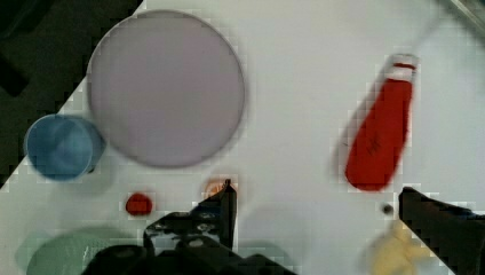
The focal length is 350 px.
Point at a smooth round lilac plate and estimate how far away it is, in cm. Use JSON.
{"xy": [166, 78], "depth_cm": 51.0}
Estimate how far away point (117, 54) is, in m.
0.503
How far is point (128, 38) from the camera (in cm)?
50.4
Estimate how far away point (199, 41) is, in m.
0.511
